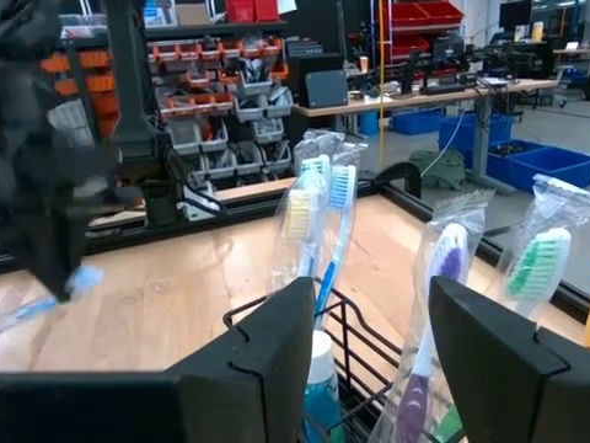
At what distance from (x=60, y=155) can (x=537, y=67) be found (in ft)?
9.87

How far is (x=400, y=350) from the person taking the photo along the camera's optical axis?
34.0 cm

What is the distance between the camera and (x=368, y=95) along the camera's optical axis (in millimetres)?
2384

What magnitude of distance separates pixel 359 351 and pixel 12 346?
350 millimetres

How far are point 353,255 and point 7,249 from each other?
14.09 inches

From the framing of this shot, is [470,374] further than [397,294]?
No

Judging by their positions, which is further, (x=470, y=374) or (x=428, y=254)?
(x=428, y=254)

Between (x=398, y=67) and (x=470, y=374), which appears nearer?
(x=470, y=374)

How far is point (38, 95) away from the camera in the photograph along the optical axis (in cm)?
34.6

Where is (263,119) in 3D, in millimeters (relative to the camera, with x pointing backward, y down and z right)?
(-2200, -552, -164)

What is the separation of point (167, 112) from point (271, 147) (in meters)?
0.57

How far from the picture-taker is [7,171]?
32.8 centimetres

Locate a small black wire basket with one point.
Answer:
(349,351)

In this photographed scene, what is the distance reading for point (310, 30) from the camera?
4.59 m

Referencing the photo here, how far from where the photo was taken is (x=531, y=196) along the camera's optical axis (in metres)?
2.63

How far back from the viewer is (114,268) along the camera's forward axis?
0.56 m

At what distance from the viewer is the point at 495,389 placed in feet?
0.22

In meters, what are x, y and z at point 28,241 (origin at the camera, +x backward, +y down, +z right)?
(-0.349, 0.017, -0.218)
